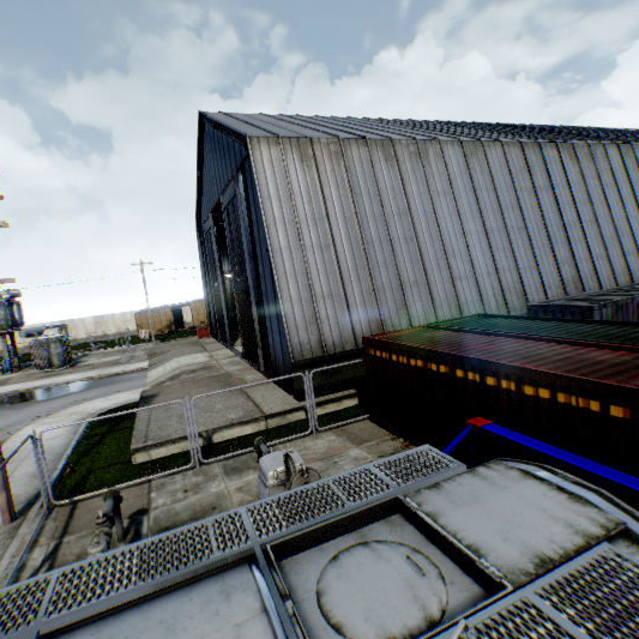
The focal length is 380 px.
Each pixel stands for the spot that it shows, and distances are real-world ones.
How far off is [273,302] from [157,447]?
7580 millimetres

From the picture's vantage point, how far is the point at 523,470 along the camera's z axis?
4028 mm

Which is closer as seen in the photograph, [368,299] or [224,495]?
[224,495]

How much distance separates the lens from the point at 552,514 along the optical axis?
3304 millimetres

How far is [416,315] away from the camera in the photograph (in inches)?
687

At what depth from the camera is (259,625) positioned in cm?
256

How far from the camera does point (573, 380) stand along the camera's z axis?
21.4 feet

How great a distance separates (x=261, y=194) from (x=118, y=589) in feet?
48.3

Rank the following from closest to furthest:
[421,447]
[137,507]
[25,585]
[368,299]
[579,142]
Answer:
[25,585]
[421,447]
[137,507]
[368,299]
[579,142]

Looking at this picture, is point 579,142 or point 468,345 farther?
point 579,142

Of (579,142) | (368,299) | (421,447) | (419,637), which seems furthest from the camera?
(579,142)

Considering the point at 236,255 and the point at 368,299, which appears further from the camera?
the point at 236,255

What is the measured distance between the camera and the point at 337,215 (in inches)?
664

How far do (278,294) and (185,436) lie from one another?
6165 millimetres

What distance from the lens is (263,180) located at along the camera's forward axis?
15874 millimetres

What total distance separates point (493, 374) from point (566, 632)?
6.27 metres

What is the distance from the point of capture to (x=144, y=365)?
1182 inches

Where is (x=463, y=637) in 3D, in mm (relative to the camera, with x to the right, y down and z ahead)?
(850, 1876, 2332)

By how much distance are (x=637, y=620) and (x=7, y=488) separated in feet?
40.6

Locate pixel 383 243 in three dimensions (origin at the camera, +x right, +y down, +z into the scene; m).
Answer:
(2.88, -3.47, 17.46)

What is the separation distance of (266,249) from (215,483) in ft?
29.5

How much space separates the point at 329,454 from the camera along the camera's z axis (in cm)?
1132

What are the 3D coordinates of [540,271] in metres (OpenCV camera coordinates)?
(11.68, -2.59, 20.54)
